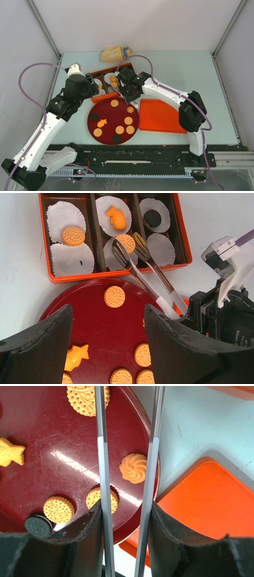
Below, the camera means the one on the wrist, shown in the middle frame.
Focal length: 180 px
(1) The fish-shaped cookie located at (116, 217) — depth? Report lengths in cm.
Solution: The z-distance from the camera to the fish-shaped cookie located at (116, 217) is 42.6 cm.
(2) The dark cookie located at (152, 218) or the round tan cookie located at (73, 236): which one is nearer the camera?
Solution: Of the dark cookie located at (152, 218) and the round tan cookie located at (73, 236), the one in front from the camera's view is the round tan cookie.
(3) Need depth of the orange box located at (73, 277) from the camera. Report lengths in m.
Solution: The orange box located at (73, 277) has a depth from the camera of 0.333 m.
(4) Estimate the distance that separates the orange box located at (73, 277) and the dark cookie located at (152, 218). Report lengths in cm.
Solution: The 3D distance between the orange box located at (73, 277) and the dark cookie located at (152, 218) comes to 26.3 cm.
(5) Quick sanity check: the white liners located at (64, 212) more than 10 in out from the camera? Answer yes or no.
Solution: Yes
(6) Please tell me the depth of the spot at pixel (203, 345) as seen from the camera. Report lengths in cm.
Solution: The spot at pixel (203, 345) sits 7.1 cm from the camera.
